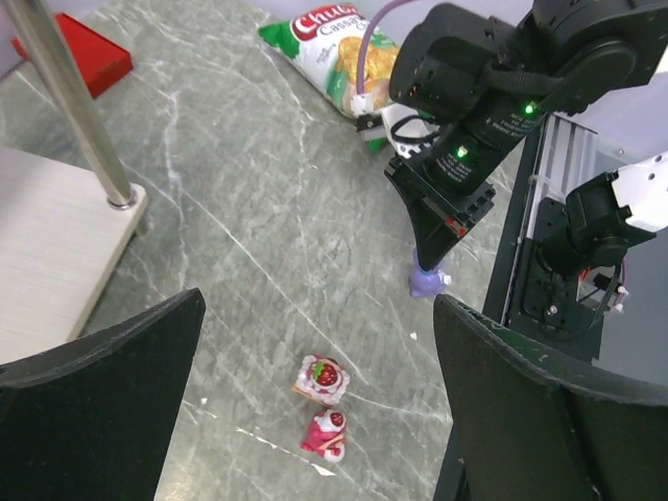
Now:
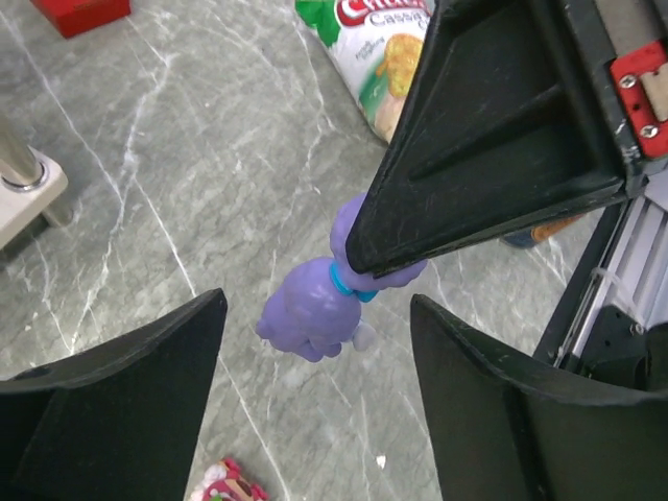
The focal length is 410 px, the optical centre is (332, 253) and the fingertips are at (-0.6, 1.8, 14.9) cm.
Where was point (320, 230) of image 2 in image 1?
[326, 194]
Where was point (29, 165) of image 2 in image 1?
[127, 188]
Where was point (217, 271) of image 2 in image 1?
[263, 239]
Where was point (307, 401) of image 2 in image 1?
[352, 309]
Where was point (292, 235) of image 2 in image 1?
[307, 202]
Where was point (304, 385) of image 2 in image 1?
[347, 300]
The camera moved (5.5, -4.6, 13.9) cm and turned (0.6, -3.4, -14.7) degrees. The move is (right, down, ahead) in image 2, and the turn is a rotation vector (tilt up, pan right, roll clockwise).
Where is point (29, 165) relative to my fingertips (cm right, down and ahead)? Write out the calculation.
In image 1: (127, 188)
Lens distortion: small
Corrected for the turn = (127, 188) rotated by (-0.6, 3.4, 14.7) degrees = (178, 149)
Disparity in x = 178 − 29 = 149 px
Pixels from centre = 178 − 332 = -154 px
Depth = (focal length × move right − pixels from centre × move ahead) / disparity = (410 × 5.5 − (-154) × 13.9) / 149 = (2255 − (-2140.6)) / 149 = 4395.6 / 149 = 29.5 cm
Right of the camera ≈ -22.1 cm
Down from the camera ≈ -6.4 cm
From the fingertips = (right, down, depth) − fingertips = (-22.1, -6.4, 29.5) − (-0.6, 1.8, 14.9) = (-21.5, -8.2, 14.6) cm
If I closed now, would that point be between the fingertips? no
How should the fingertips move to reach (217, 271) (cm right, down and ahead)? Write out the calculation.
In image 1: (263, 239)
Lens distortion: small
Corrected for the turn = (263, 239) rotated by (-0.6, 3.4, 14.7) degrees = (293, 230)
Disparity in x = 293 − 217 = 76 px
Pixels from centre = 293 − 332 = -39 px
Depth = (focal length × move right − pixels from centre × move ahead) / disparity = (410 × 5.5 − (-39) × 13.9) / 76 = (2255 − (-542.1)) / 76 = 2797.1 / 76 = 36.8 cm
Right of the camera = (x − centre x) × depth / focal length = (217 − 332) × 36.8 / 410 = -10.3 cm
Down from the camera = (y − centre y) × depth / focal length = (271 − 253) × 36.8 / 410 = 1.6 cm
From the fingertips = (right, down, depth) − fingertips = (-10.3, 1.6, 36.8) − (-0.6, 1.8, 14.9) = (-9.7, -0.2, 21.9) cm
If I closed now, would that point be between the fingertips? no
